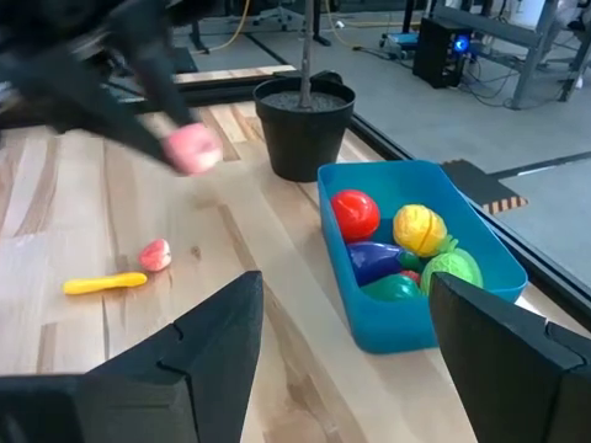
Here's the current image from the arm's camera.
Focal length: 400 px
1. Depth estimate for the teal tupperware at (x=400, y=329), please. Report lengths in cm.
27.8 cm.
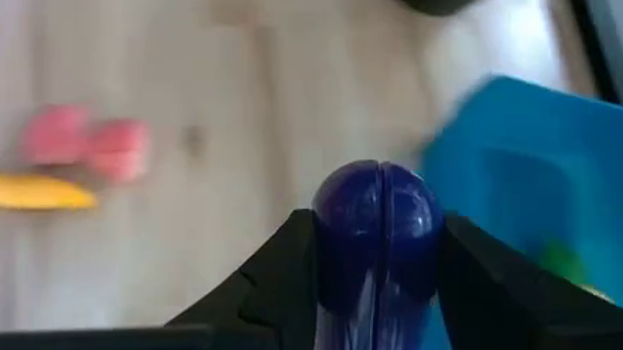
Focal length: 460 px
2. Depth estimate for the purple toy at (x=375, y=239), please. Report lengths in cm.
9.4 cm.
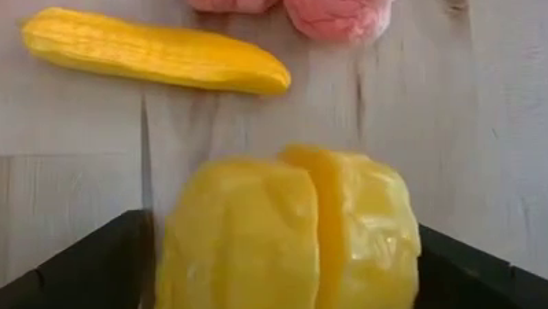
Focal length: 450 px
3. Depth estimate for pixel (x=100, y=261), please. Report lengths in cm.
7.4 cm.
